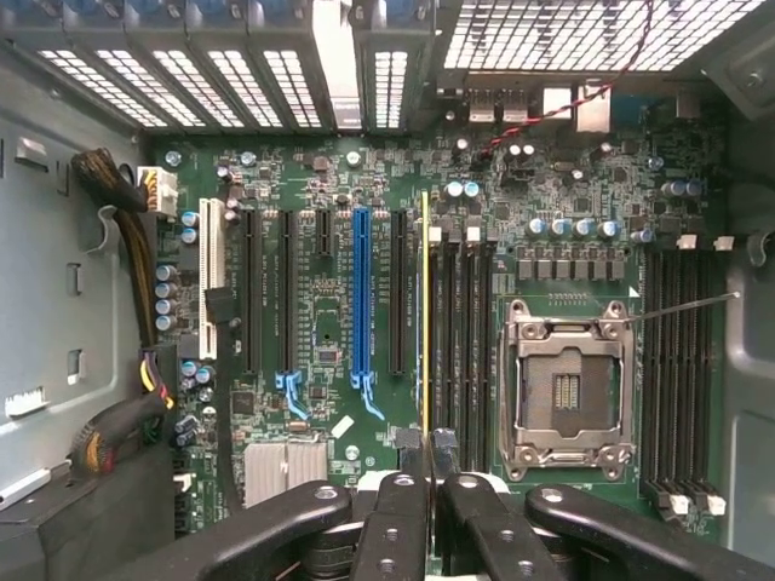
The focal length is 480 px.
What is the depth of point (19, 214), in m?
0.18
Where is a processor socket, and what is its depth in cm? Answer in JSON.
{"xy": [566, 374], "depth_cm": 26.9}
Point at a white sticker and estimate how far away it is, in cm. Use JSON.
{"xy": [345, 423], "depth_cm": 27.1}
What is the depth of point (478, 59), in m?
0.22
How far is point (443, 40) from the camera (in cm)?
20.5
